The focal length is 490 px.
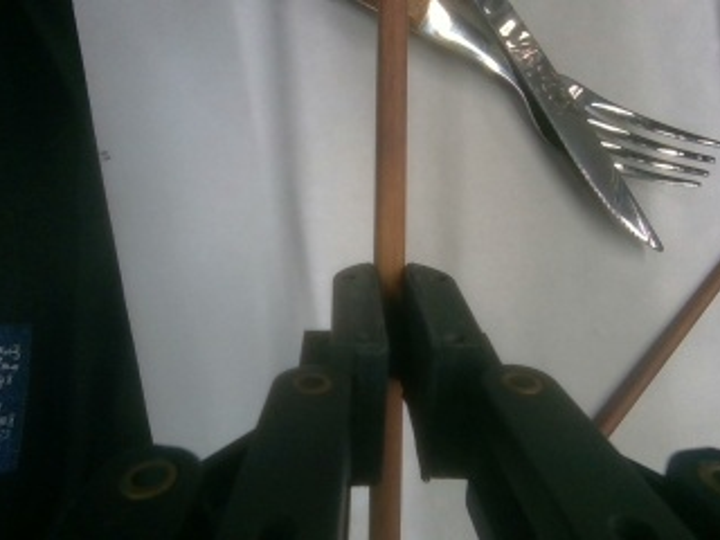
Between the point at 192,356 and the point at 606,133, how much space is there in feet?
0.518

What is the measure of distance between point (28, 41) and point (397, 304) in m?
0.165

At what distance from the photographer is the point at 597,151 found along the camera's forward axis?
0.166 m

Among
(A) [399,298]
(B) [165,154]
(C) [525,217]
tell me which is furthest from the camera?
(C) [525,217]

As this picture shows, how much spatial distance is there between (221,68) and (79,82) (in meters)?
0.044

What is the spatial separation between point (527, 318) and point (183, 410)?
0.391 ft

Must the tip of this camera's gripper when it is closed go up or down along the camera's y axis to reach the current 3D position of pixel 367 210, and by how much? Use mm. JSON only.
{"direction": "up", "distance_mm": 26}

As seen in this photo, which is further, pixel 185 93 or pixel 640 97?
pixel 640 97

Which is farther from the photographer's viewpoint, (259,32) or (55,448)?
(55,448)

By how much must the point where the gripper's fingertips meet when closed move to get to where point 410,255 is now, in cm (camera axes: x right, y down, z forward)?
(1.1, -1.1, 5.1)

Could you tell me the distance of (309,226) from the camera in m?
0.157

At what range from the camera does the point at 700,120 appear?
0.181 m

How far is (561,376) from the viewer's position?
176 millimetres

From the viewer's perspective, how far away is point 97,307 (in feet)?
0.528

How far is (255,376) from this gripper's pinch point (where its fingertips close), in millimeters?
65

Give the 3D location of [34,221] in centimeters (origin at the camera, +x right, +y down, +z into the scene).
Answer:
(-11.1, -1.7, 16.3)

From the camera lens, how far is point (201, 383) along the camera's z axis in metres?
0.153

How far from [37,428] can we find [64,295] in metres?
0.048

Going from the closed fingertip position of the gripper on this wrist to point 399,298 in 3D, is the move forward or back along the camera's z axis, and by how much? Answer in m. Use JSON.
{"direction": "back", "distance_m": 0.021}

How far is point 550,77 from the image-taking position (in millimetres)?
161

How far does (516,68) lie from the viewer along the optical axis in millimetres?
160

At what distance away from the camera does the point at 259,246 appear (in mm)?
154

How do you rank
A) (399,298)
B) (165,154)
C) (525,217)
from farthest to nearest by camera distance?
(525,217)
(165,154)
(399,298)

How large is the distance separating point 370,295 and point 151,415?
0.103m

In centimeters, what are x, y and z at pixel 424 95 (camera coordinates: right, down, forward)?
(2.1, -5.7, 16.1)

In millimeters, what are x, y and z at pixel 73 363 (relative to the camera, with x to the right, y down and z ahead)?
(-103, 34, 172)
